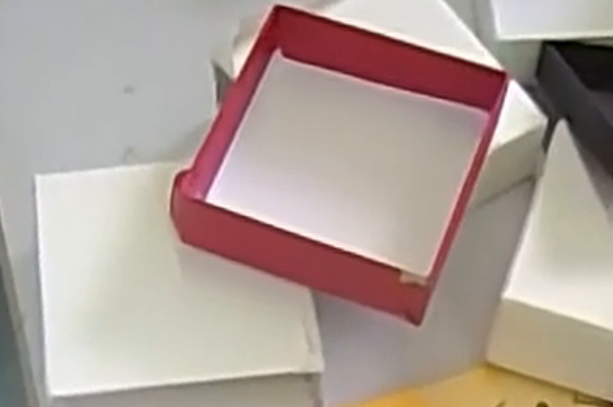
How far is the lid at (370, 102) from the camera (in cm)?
41.9
